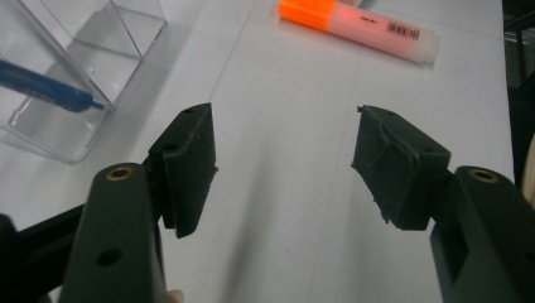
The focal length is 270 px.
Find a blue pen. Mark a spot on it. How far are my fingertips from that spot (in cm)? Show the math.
Where the fingertips would meet: pixel (279, 139), depth ≈ 10.8 cm
Blue pen: pixel (24, 81), depth ≈ 12.0 cm
Ahead = object depth − fingertip depth = 12.0 − 10.8 = 1.2 cm
Right of the fingertips ≈ -11.2 cm
Down from the fingertips ≈ -2.6 cm
Total distance = √(ahead² + right² + down²) = √(1.2² + (-11.2)² + (-2.6)²) = 11.6 cm
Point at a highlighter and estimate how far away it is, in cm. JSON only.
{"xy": [386, 34], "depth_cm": 19.3}
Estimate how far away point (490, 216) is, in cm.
6.2
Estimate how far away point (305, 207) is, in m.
0.16
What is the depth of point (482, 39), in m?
0.21
